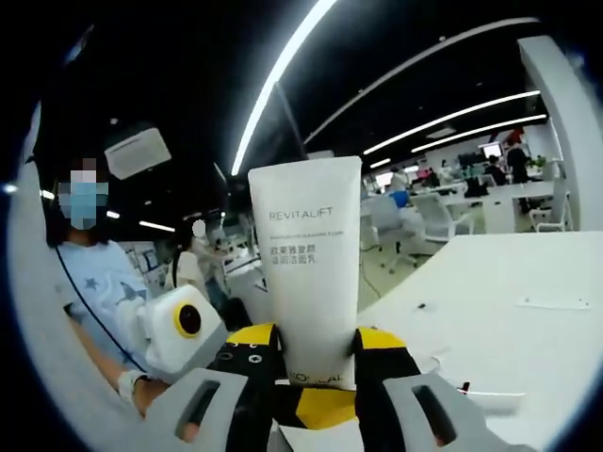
The white REVITALIFT tube at x=306, y=254 sits 3.4 inches from the camera.
The spot at pixel x=382, y=306 lies at roughly 23.1 inches from the camera.
The direct distance between the spot at pixel x=246, y=370 and the white REVITALIFT tube at x=306, y=254 works out to 2.2 inches.
